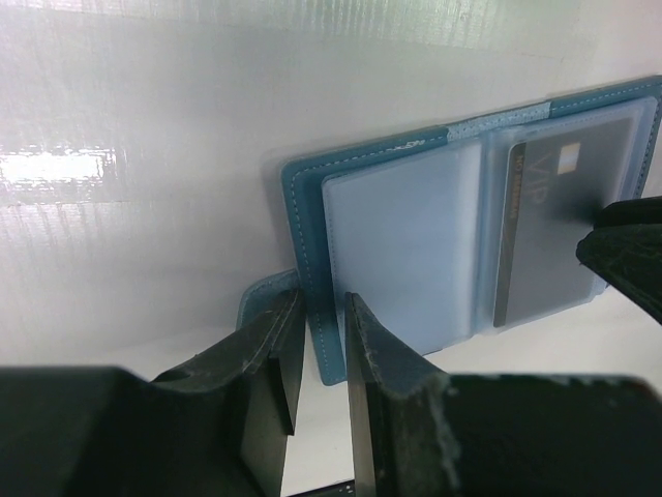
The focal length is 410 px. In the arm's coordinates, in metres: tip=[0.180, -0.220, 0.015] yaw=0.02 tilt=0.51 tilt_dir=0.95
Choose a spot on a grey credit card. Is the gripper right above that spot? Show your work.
Grey credit card: pixel (566, 173)
Spot straight below the gripper: (323, 296)
Error right in the picture ≈ 0.094 m
Error up in the picture ≈ 0.039 m
Picture right, in the arm's axes = (cos(yaw), sin(yaw)) = (cos(0.02), sin(0.02)) = (1.000, 0.020)
Picture up, in the arm's axes = (-sin(yaw), cos(yaw)) = (-0.020, 1.000)
Move = error right × picture right + error up × picture up = 0.094 × (1.000, 0.020) + 0.039 × (-0.020, 1.000) = (0.093, 0.041) m
Target = tip + move = (0.180, -0.220) + (0.093, 0.041) = (0.273, -0.179) m
Distance to move = √(0.093² + 0.041²) = 0.102 m
Lined up (within 0.02 m)? 0.102 ≥ 0.02, so no
